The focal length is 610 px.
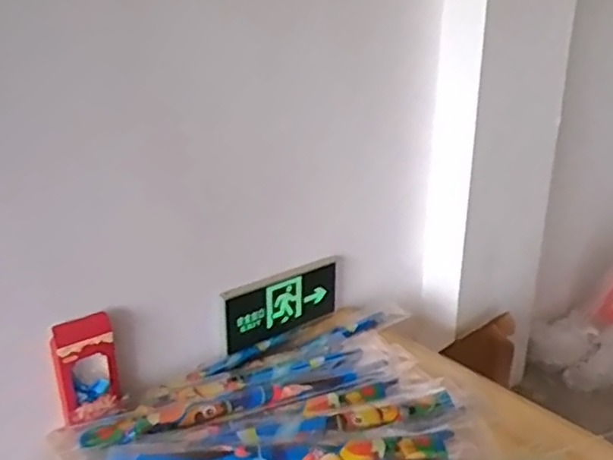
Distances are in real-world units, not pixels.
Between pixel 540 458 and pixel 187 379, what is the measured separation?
71.4 cm

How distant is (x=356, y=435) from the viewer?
1.094m

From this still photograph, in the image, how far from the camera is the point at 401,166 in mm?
2117

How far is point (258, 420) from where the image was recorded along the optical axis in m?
1.121

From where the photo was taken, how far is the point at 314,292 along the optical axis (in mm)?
1681

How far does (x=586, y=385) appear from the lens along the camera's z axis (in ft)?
8.131

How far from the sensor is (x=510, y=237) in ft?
7.070

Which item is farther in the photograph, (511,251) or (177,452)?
(511,251)

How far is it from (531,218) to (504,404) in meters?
1.119

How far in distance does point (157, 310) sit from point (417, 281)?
1.111m

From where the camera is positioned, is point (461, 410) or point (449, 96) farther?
point (449, 96)

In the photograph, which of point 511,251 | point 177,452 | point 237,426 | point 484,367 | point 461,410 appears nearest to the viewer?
point 177,452

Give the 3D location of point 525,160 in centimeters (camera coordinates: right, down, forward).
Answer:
(77.7, -24.7, 215.5)

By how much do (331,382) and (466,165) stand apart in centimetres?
100.8

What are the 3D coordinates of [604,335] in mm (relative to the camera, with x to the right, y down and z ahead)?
(1237, 440, 2520)

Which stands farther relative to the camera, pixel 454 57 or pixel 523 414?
pixel 454 57

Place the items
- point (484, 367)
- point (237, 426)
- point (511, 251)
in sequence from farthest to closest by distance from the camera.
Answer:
point (511, 251)
point (484, 367)
point (237, 426)

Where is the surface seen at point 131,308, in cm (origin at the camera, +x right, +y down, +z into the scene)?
(-38.4, 17.2, 133.1)

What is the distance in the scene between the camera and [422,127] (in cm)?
208.8

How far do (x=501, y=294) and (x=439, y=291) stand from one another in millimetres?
302

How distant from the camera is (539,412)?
1.261 metres

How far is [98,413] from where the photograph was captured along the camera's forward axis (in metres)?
1.201

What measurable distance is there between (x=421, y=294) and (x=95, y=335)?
4.155 ft
